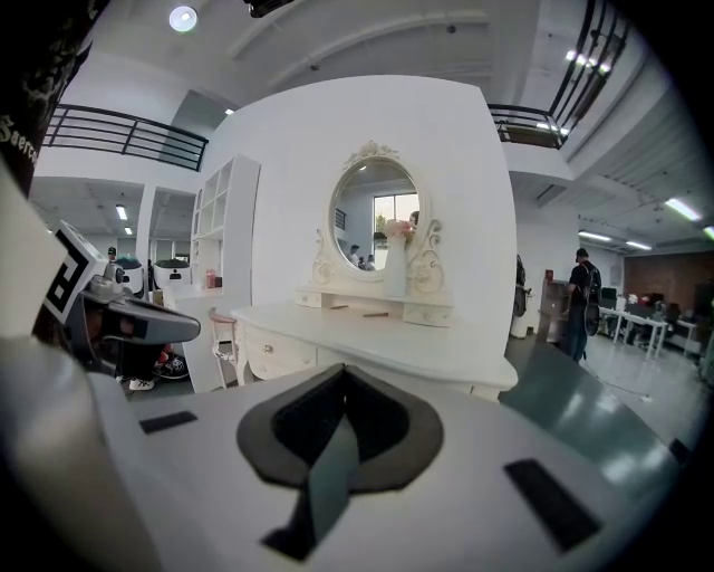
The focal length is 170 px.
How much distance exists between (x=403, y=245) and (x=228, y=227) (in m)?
1.235

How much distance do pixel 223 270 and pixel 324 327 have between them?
3.410ft

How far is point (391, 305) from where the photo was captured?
0.736 metres

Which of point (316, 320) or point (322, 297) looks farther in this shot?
point (322, 297)

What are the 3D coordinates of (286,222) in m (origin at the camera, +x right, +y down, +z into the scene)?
(-0.429, -0.418, 1.039)

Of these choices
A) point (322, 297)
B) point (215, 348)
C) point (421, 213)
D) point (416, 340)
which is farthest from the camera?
point (215, 348)

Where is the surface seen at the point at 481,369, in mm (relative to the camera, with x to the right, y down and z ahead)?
(274, 175, 281)

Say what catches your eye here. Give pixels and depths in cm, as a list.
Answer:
- table (369, 334): 49.4 cm

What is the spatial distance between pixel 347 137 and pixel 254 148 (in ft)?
3.694

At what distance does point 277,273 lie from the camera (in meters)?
1.107

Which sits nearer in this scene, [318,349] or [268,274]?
[318,349]

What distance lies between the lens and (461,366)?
0.987ft

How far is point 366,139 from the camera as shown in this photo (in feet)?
2.421

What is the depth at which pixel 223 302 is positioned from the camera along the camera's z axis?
108.9cm

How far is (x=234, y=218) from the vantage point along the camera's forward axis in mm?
1097

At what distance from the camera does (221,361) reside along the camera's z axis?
40.38 inches

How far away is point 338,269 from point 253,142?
167.4 cm

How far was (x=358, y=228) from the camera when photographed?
829mm
